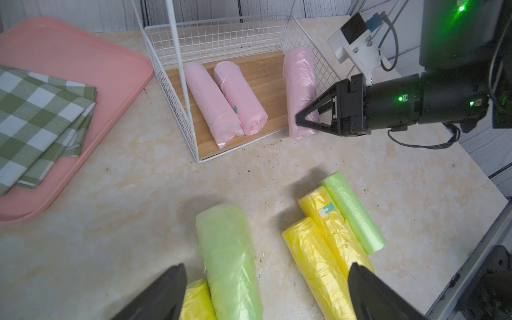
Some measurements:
> If the pale pink roll @ x=244, y=102 were in the middle of the frame, which direction, left or right, would the camera turn to put the green roll @ x=367, y=232 there instead?
Right
> Sweeping your eyes across the image from left to right, which do you reach first, the green roll @ x=367, y=232 or the pale pink roll @ x=244, y=102?
The pale pink roll
